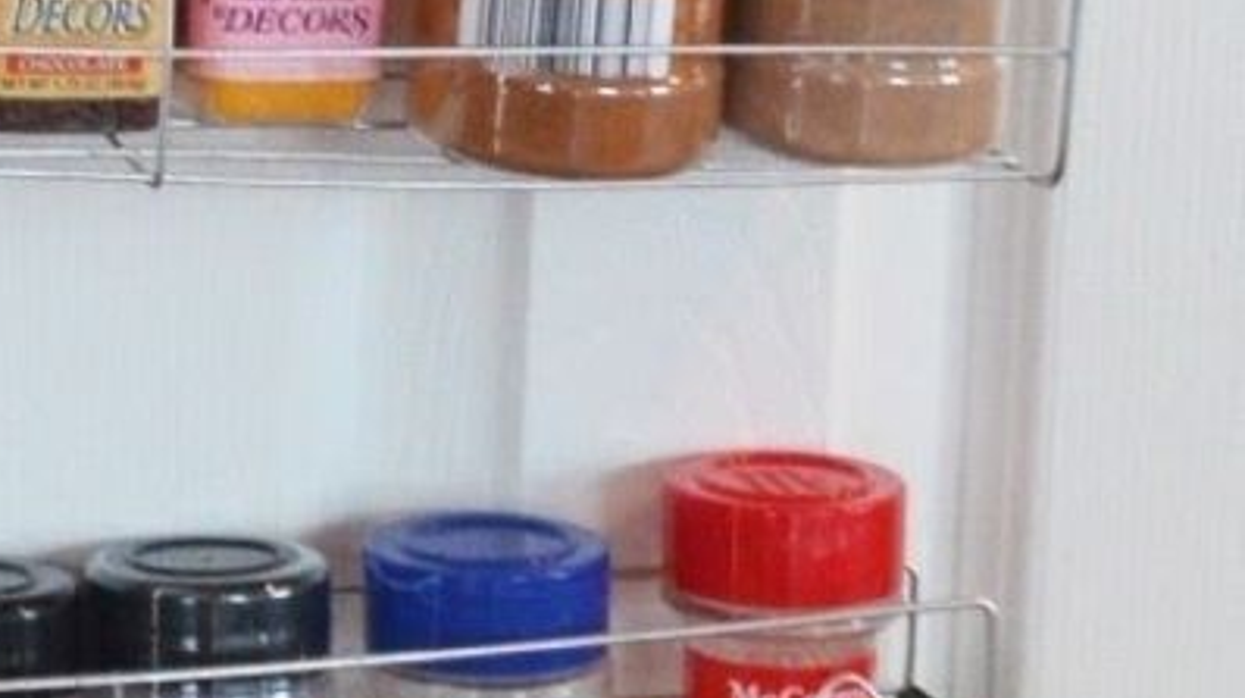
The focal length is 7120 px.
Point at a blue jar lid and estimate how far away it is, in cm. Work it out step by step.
Position in the image: (489, 593)
Opposite edges: (367, 580), (608, 605)
Apparent size = sqrt((608 - 367)^2 + (605 - 580)^2) = 242 px
Real size: about 4.5 cm
Distance = focal length * real size / apparent size = 7120 * 4.5 / 242 = 132.4 cm
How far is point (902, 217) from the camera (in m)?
1.383
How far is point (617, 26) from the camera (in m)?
1.253
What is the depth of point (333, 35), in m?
1.271
